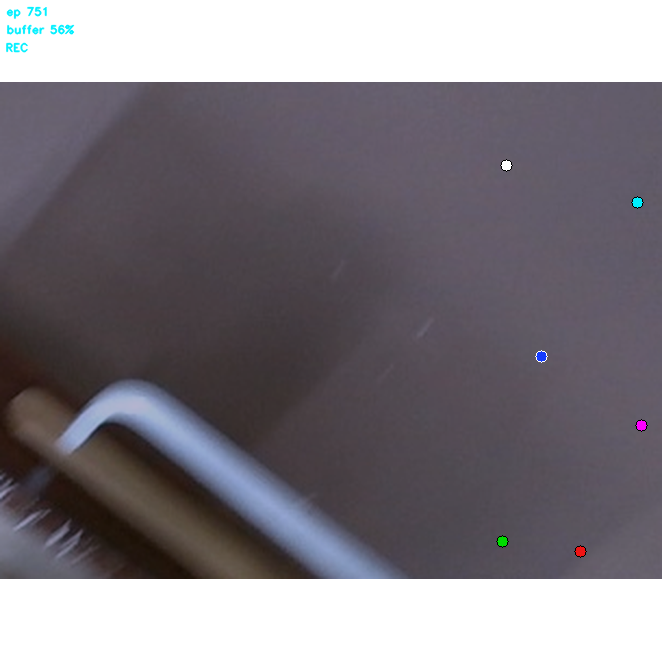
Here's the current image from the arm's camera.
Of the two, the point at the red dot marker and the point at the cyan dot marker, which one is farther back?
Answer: point at the red dot marker
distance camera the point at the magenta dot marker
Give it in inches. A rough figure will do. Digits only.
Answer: 18
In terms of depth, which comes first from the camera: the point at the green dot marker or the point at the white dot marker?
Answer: point at the white dot marker
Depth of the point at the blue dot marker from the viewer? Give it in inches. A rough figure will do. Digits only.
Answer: 18
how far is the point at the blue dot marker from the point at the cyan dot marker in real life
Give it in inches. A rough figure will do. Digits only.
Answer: 4
